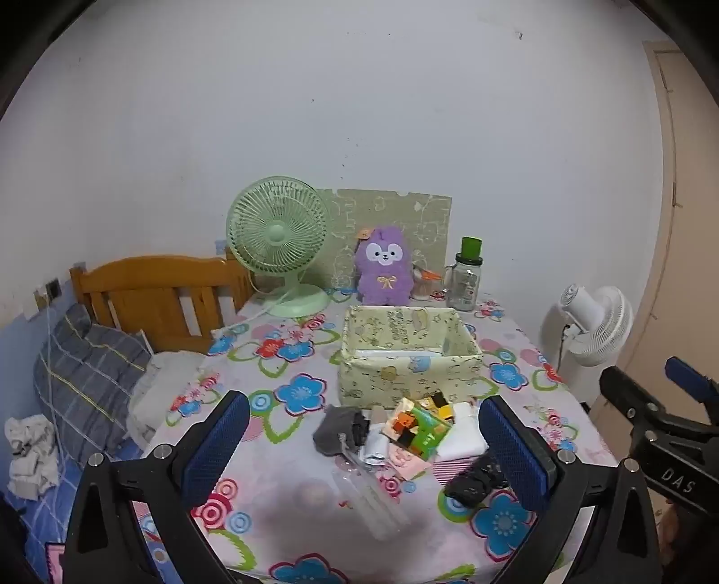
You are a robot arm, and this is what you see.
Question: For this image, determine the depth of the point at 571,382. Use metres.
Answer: Looks like 1.046 m.

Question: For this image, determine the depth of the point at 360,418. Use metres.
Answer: Looks like 0.338 m.

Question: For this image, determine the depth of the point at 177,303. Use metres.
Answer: Looks like 0.796 m.

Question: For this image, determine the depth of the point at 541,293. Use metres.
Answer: Looks like 0.828 m.

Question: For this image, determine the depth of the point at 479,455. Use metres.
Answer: Looks like 0.311 m.

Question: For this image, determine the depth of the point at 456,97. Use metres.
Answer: Looks like 0.555 m.

